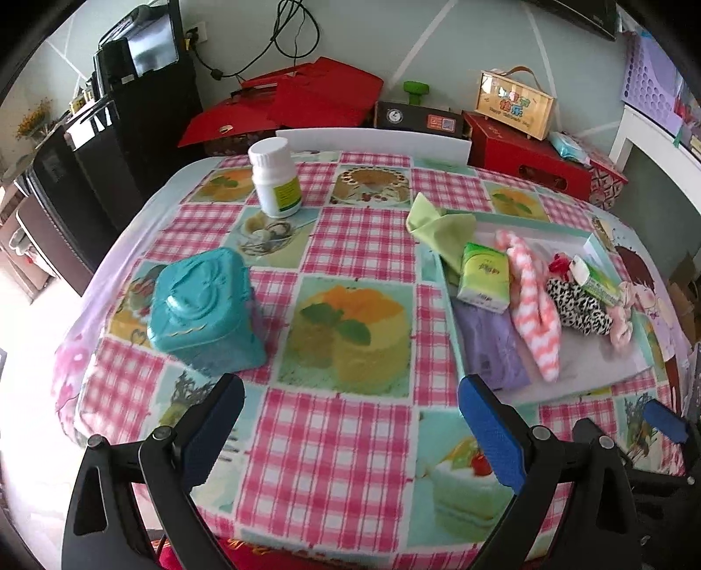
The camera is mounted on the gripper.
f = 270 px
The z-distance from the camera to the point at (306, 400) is 21.0 cm.
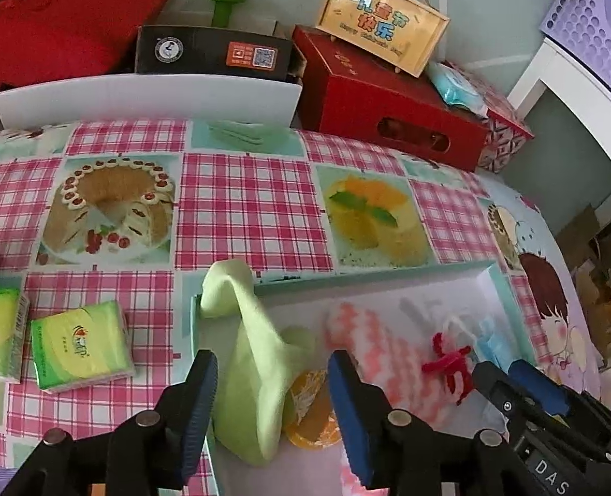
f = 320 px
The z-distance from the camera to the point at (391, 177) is 34.8 cm.
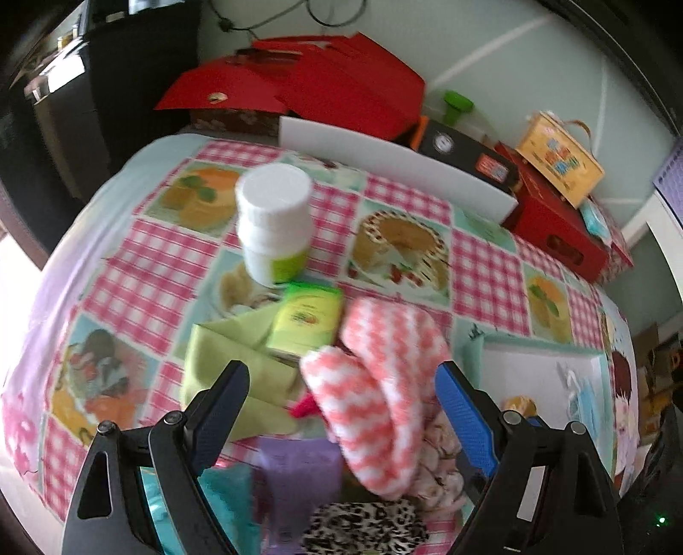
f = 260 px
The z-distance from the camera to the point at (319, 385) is 15.4 cm.
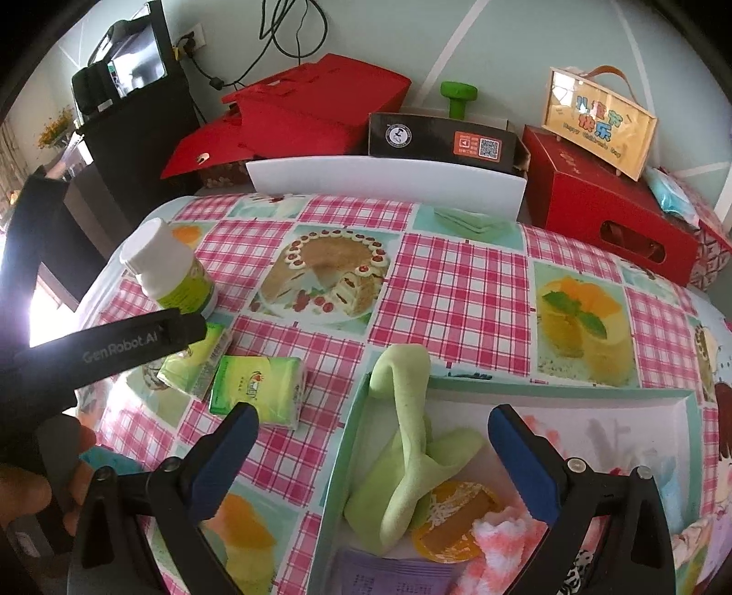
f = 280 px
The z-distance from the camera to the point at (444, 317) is 21.1 cm.
